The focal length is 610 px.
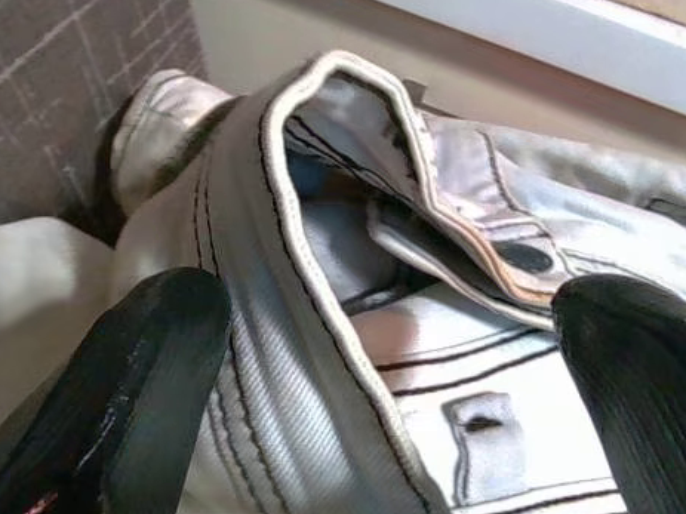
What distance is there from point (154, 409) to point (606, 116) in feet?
1.24

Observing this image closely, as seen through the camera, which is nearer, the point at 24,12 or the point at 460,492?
the point at 460,492

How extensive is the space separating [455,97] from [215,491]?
1.143 feet

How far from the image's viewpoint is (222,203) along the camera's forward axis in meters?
0.11

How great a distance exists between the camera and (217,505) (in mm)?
108

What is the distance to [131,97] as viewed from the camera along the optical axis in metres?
0.29

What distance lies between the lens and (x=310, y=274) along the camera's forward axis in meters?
0.10

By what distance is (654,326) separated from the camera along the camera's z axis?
3.00 inches

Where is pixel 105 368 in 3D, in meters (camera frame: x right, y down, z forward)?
(-0.027, 0.013, 0.069)

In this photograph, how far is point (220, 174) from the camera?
11.0 cm

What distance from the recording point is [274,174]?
0.10m

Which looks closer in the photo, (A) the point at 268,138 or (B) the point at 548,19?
(A) the point at 268,138

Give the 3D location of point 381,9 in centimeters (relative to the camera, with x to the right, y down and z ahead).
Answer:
(2.5, -15.8, 38.0)

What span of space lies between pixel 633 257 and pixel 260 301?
0.491ft

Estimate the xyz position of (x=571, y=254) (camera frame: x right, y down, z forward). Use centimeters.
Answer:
(7.2, -0.1, 18.9)

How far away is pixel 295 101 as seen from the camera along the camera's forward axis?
0.353 ft

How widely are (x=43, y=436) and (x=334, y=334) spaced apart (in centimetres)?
4.6

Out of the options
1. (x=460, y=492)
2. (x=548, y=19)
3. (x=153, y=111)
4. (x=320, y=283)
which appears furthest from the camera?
(x=548, y=19)

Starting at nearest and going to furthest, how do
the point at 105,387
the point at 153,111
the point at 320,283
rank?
the point at 105,387
the point at 320,283
the point at 153,111

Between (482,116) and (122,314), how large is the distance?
0.37m

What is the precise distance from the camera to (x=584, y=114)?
0.38 m

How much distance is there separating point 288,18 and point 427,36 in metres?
0.10

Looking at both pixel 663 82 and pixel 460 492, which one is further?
pixel 663 82
